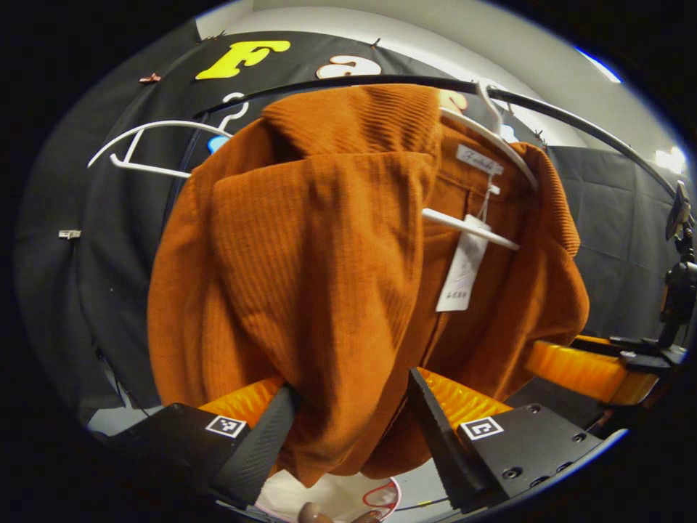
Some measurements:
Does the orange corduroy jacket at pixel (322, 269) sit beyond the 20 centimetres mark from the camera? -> no
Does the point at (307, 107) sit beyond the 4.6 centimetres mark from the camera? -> yes
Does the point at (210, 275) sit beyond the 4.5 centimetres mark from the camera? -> yes
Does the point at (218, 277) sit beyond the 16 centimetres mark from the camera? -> no
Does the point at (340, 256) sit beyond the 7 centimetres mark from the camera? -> yes
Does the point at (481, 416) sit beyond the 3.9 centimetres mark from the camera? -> yes
